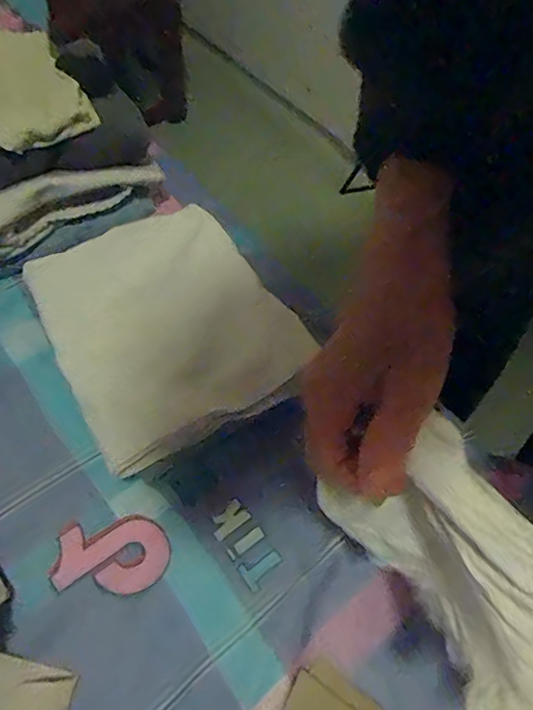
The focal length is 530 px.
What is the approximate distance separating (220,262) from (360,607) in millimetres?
332

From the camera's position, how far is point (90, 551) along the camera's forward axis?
1.422 feet

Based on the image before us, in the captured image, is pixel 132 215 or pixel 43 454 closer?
pixel 43 454

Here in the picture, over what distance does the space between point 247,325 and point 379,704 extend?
32.0 centimetres

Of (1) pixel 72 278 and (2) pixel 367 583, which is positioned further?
(1) pixel 72 278

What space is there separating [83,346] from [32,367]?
0.072m

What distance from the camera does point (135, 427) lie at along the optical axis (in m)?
0.446

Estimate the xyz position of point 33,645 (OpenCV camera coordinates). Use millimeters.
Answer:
(-169, 210, 387)

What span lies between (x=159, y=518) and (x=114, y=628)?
0.088m

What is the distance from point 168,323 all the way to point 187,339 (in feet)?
0.080

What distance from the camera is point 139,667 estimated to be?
39.3 cm

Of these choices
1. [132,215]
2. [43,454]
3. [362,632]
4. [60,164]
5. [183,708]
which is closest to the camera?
[183,708]

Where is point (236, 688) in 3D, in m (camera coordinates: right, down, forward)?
(-0.022, 0.246, 0.394)

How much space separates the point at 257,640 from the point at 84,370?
26.1 centimetres

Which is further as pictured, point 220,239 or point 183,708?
point 220,239

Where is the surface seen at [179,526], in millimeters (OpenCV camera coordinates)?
(-74, 145, 452)

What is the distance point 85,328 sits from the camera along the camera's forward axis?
0.479 metres

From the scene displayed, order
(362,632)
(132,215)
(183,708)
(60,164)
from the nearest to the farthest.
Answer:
(183,708), (362,632), (60,164), (132,215)

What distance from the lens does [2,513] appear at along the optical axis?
436 millimetres

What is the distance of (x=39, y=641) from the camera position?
0.389 metres

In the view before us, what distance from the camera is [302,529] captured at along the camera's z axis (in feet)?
1.499

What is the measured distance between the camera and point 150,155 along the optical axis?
1.863 ft

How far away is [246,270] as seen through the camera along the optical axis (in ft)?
1.706
